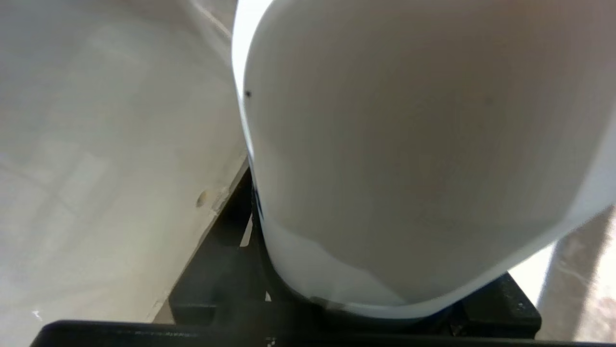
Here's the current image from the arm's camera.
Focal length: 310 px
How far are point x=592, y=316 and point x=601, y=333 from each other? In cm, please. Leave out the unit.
1.2

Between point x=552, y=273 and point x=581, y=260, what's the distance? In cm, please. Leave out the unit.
2.9

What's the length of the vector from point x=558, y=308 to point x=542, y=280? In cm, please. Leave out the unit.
3.2

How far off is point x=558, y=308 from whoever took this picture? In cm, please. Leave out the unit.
27.6

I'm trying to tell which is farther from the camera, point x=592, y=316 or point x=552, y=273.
point x=552, y=273

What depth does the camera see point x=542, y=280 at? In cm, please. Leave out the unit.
30.3

